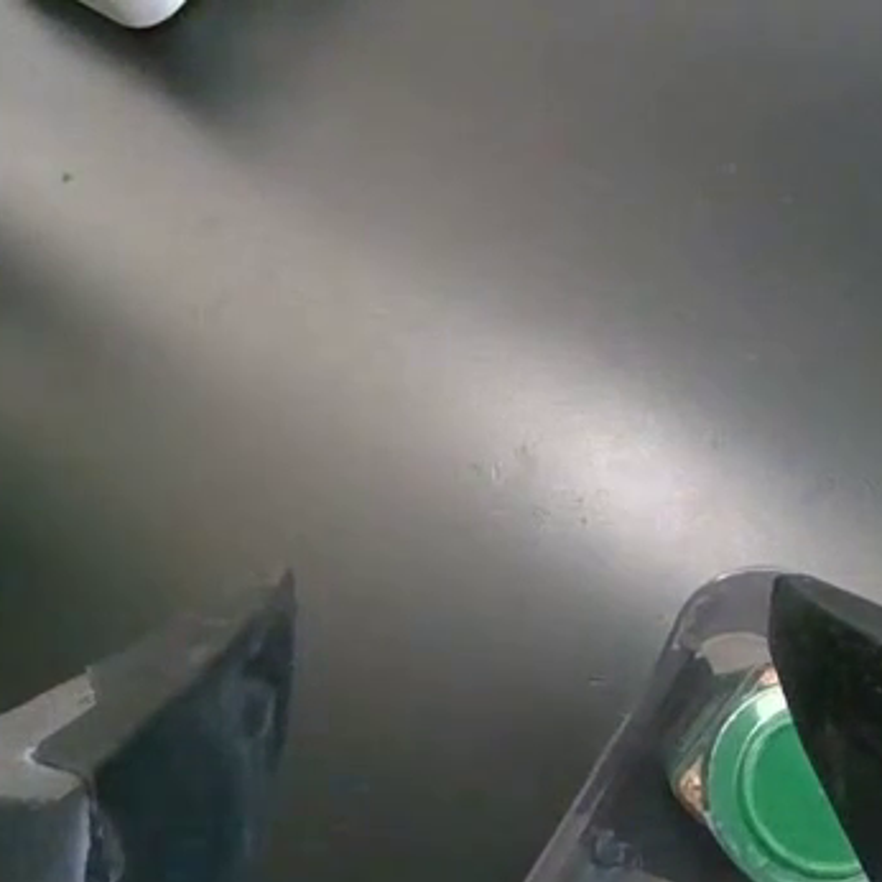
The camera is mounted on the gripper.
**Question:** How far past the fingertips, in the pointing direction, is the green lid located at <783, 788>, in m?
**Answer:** 0.038

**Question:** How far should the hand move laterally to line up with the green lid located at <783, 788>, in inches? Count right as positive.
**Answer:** 2.2

